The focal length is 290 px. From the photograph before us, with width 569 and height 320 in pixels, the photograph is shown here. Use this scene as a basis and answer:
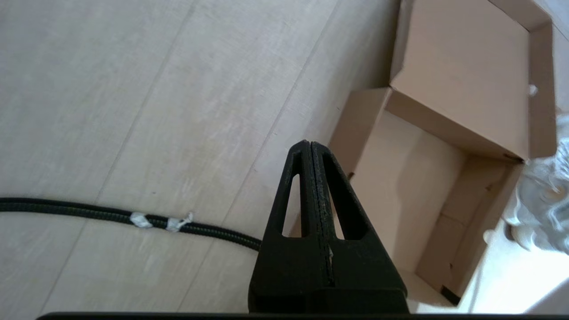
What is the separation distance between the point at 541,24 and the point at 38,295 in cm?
104.8

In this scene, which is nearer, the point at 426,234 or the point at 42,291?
the point at 42,291

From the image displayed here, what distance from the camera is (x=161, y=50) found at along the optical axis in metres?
0.443

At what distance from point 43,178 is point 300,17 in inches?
19.00

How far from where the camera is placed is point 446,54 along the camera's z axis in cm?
45.5

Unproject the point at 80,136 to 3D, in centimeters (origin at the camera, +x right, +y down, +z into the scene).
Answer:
(-31.2, -4.3, 43.7)

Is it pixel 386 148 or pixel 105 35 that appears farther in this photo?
pixel 386 148

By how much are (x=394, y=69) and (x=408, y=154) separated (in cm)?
21.0

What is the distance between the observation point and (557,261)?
753 millimetres

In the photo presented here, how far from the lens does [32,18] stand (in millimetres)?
396

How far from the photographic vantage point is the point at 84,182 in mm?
450

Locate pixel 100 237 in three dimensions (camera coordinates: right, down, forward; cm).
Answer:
(-30.2, 12.0, 47.0)

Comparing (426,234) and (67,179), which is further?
(426,234)

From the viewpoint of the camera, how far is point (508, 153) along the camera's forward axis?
0.516 m

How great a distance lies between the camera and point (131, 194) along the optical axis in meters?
0.471

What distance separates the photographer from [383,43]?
1.756 feet

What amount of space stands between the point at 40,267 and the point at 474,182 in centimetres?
80.4

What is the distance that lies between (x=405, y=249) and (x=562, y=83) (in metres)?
0.533

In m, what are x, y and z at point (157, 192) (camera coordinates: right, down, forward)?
(-0.212, 0.047, 0.480)

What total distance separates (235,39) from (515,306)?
0.931m

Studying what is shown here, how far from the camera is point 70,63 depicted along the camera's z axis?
16.42 inches
